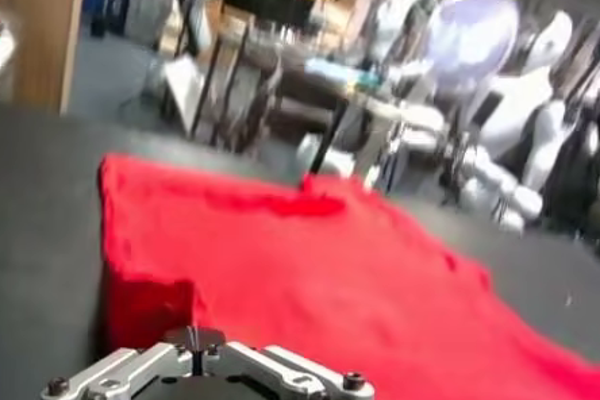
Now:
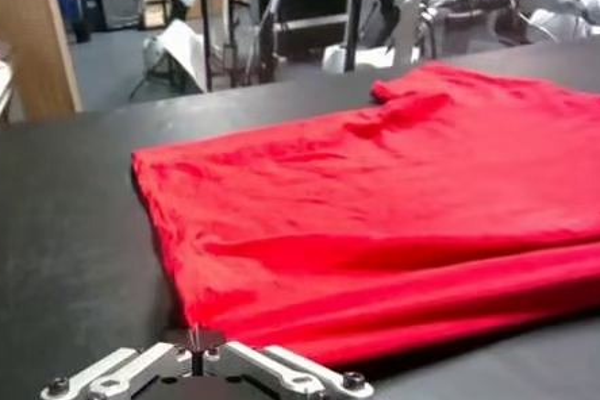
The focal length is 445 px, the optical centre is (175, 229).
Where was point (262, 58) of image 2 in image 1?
[248, 122]
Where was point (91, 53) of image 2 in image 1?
[99, 51]
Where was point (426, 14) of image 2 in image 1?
[393, 144]
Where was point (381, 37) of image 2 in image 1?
[353, 147]
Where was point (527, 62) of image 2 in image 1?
[432, 221]
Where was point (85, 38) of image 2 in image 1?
[100, 34]
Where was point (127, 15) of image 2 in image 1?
[145, 32]
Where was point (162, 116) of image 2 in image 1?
[134, 147]
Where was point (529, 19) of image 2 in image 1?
[465, 183]
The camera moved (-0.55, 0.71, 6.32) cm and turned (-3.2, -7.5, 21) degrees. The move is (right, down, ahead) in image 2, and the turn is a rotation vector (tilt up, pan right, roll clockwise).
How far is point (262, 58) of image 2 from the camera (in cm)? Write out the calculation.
Same point in image 1: (248, 122)
Lens distortion: small
Without the rotation = (248, 122) rotated by (3.2, 7.5, -21) degrees = (260, 62)
Shift in y = 62 − 58 = 4 px, too small to triangulate
Depth by eye ≈ 223.1 cm
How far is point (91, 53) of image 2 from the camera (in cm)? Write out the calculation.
Same point in image 1: (99, 51)
Lens distortion: small
Without the rotation = (99, 51) rotated by (3.2, 7.5, -21) degrees = (93, 55)
Shift in x = 93 − 91 = 2 px, too small to triangulate
Depth by eye ≈ 491.3 cm
